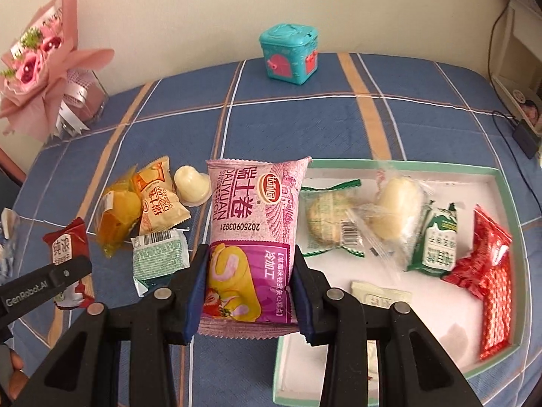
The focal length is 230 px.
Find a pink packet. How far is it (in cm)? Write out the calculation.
Pixel: (255, 196)
Opposite edges: (210, 244), (294, 248)
Apparent size = √((294 − 210)² + (248 − 244)²) = 84 px
True size ≈ 4.0 cm
Distance from the camera = focal length × true size / apparent size = 230 × 4.0 / 84 = 11.0 cm
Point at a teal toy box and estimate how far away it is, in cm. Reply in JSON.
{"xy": [288, 45], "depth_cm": 28.5}
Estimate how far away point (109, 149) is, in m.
0.372
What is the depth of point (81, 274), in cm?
14.2
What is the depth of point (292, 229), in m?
0.109
